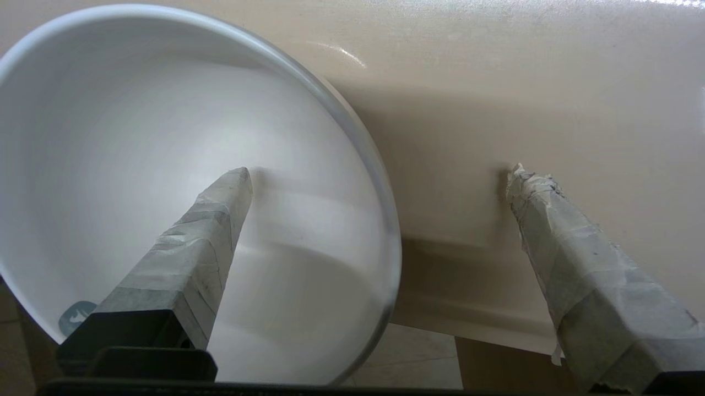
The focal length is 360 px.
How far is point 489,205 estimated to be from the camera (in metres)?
0.17

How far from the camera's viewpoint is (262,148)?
0.488ft

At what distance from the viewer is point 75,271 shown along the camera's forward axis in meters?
0.14

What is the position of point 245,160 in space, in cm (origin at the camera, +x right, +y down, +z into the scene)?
(-4.7, -1.6, 15.2)

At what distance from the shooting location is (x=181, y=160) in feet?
0.50

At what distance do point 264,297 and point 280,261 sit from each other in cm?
1.8

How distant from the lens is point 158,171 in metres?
0.15

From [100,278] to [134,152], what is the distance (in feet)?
0.18

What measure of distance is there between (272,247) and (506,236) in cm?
11.5

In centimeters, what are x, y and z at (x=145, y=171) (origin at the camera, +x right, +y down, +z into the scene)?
(-9.0, -1.2, 15.0)

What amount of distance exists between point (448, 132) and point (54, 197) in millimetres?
166

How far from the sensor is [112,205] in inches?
5.80

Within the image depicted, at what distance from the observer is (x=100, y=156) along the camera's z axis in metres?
0.14

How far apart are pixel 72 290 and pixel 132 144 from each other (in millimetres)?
63

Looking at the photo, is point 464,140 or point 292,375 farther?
point 464,140

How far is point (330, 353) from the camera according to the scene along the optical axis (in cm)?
14.1

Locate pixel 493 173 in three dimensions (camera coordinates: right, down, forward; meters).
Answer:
(0.066, -0.012, 0.171)

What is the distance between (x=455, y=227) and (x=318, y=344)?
8.3cm

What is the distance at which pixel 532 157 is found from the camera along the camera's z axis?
16.7 centimetres
